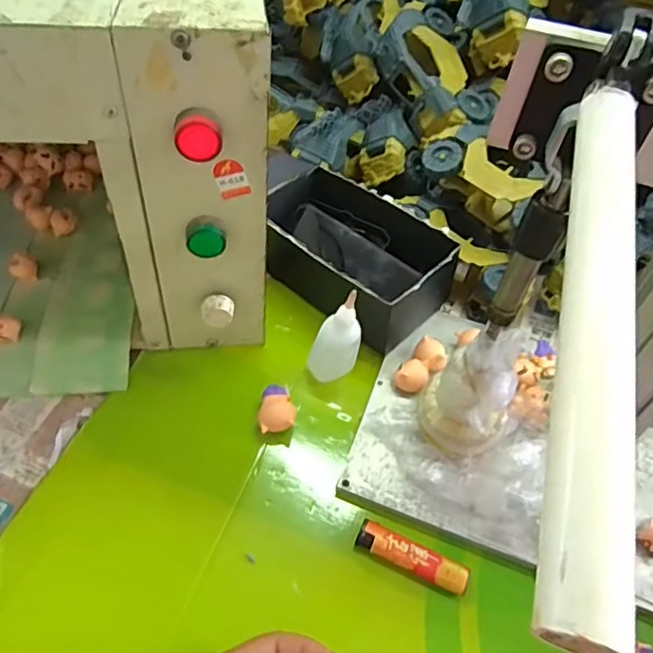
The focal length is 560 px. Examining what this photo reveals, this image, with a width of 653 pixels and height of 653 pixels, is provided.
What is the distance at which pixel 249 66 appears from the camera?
303 mm

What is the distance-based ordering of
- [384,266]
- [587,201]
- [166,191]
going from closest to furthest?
[587,201], [166,191], [384,266]

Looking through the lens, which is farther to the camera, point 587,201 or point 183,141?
point 183,141

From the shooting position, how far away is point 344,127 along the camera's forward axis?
1.950ft

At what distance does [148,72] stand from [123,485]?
285 millimetres

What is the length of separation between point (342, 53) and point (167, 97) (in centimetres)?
38.6

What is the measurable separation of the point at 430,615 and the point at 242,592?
127 mm

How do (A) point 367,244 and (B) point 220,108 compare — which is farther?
(A) point 367,244

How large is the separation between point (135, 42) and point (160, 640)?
1.170ft

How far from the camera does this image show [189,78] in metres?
0.302

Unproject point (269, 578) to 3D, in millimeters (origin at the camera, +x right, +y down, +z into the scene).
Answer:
(-40, 173, 389)

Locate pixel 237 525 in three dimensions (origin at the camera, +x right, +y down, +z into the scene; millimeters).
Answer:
(-66, 144, 408)

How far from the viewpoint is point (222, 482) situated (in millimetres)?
428

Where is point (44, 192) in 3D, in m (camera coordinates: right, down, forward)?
(-0.300, -0.143, 0.577)

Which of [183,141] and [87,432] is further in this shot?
[87,432]

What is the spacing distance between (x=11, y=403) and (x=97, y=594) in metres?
0.175

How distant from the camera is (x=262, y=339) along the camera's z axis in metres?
0.497

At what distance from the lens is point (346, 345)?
1.486ft

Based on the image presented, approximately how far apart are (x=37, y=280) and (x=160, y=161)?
0.244 metres

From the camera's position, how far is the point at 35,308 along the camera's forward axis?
0.492 metres

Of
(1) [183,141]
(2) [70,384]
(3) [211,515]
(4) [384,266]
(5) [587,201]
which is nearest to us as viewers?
(5) [587,201]

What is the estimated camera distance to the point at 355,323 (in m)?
0.444

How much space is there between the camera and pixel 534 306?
0.572m
